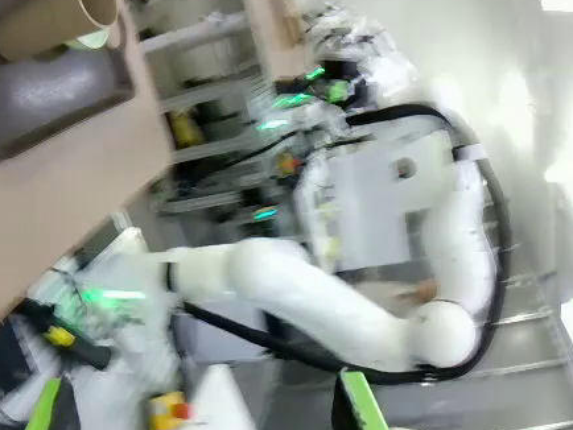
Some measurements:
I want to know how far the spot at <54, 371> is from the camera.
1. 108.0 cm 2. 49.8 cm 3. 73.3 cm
3.
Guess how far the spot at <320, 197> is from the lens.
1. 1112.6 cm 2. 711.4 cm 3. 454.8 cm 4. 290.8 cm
4.
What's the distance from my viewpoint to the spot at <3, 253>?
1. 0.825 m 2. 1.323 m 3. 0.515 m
3.
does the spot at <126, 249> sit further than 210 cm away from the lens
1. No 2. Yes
1.
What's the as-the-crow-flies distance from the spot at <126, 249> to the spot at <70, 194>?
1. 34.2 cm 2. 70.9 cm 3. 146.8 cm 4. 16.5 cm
1.
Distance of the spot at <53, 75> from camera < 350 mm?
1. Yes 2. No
2.
